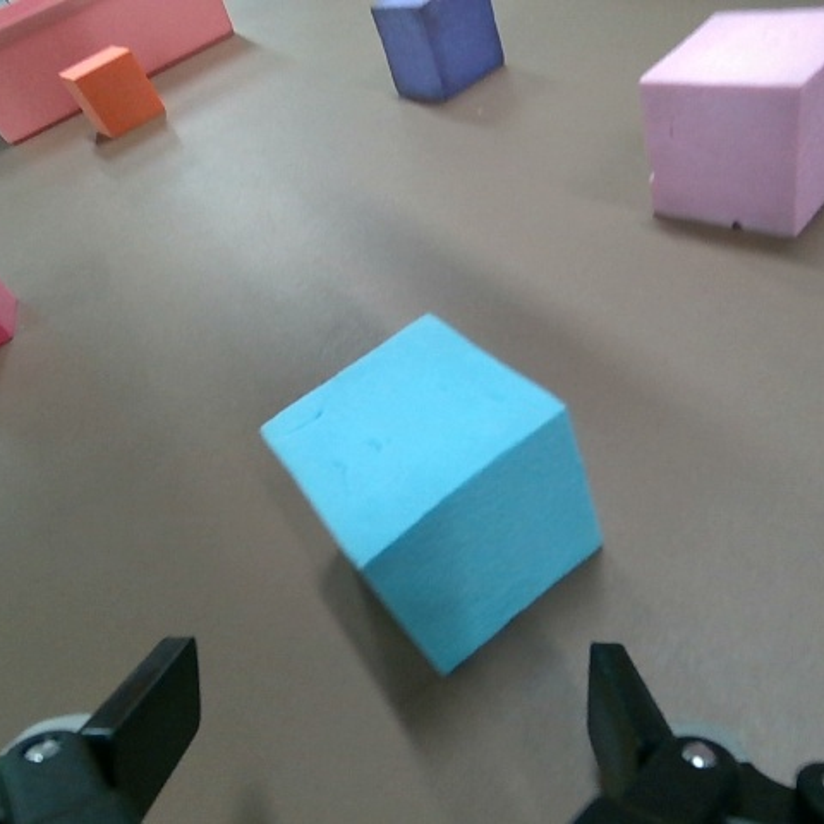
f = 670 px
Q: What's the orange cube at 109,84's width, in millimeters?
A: Maybe 73mm.
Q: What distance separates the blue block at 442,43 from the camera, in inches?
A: Roughly 17.9in.
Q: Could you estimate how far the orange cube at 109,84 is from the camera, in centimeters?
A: Its depth is about 66.6cm.
